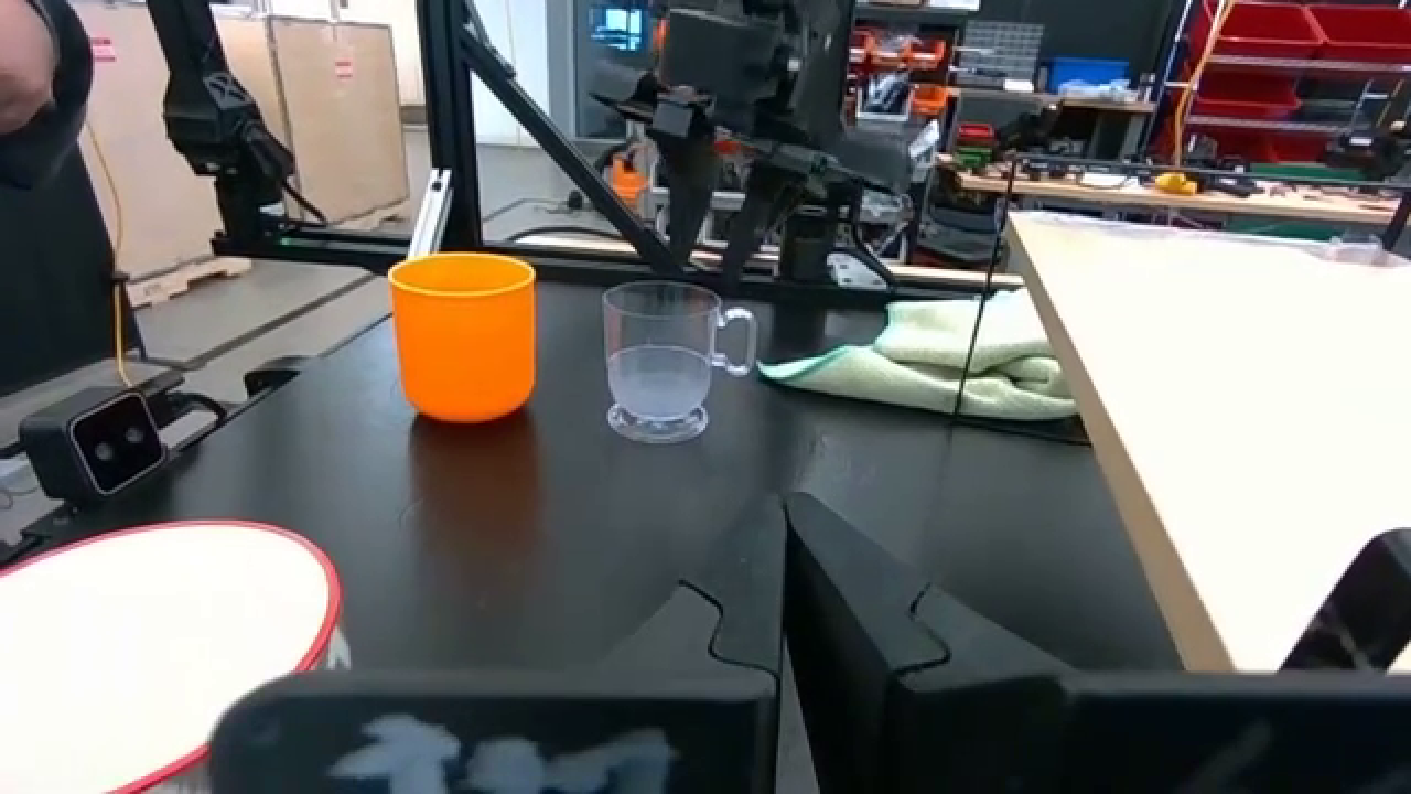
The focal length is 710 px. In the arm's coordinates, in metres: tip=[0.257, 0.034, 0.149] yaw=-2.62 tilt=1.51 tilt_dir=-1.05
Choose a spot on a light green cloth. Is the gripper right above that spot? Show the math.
Light green cloth: at (905, 371)
Going straight down, the gripper lands: below the picture
Offset right in the picture: about 0.138 m
Offset up in the picture: about 0.392 m
Picture right, in the arm's axes = (cos(yaw), sin(yaw)) = (cos(-2.62), sin(-2.62)) = (-0.867, -0.498)
Picture up, in the arm's axes = (-sin(yaw), cos(yaw)) = (0.498, -0.867)
Move = offset right * picture right + offset up * picture up = 0.138 * (-0.867, -0.498) + 0.392 * (0.498, -0.867) = (0.076, -0.409) m
Target = tip + move = (0.257, 0.034) + (0.076, -0.409) = (0.333, -0.375) m
Distance to move = sqrt(0.076^2 + (-0.409)^2) = 0.416 m
Lined up (within 0.02 m)? 0.416 >= 0.02, so no
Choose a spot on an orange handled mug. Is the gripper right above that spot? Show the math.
Orange handled mug: at (464, 351)
Going straight down, the gripper lands: below the picture
Offset right in the picture: about -0.153 m
Offset up in the picture: about 0.306 m
Picture right, in the arm's axes = (cos(yaw), sin(yaw)) = (cos(-2.62), sin(-2.62)) = (-0.867, -0.498)
Picture up, in the arm's axes = (-sin(yaw), cos(yaw)) = (0.498, -0.867)
Move = offset right * picture right + offset up * picture up = -0.153 * (-0.867, -0.498) + 0.306 * (0.498, -0.867) = (0.285, -0.189) m
Target = tip + move = (0.257, 0.034) + (0.285, -0.189) = (0.542, -0.155) m
Distance to move = sqrt(0.285^2 + (-0.189)^2) = 0.342 m
Lined up (within 0.02 m)? 0.342 >= 0.02, so no
